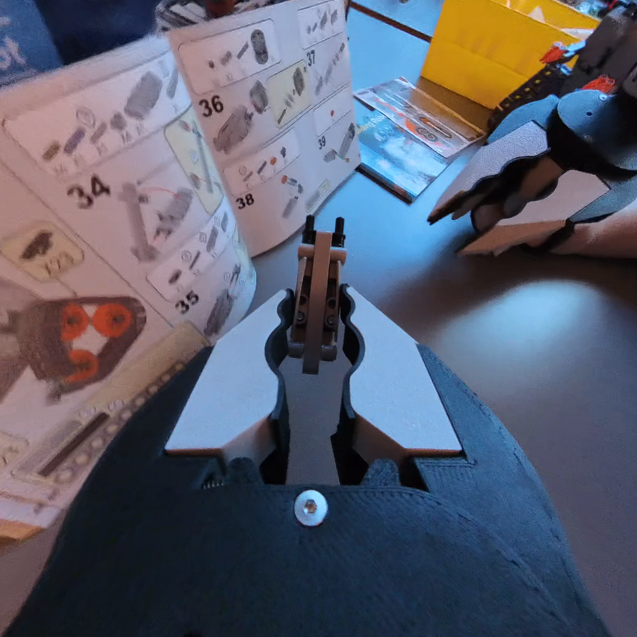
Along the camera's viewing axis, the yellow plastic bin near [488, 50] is 15.5 in out.
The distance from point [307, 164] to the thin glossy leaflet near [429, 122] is 10.7 in.
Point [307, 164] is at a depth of 8.6 in.
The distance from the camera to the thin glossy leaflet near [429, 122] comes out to 14.9 in.
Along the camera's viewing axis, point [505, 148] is 7.1 in out.
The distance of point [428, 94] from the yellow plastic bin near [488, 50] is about 3.5 in.
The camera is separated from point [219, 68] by 5.4 in.
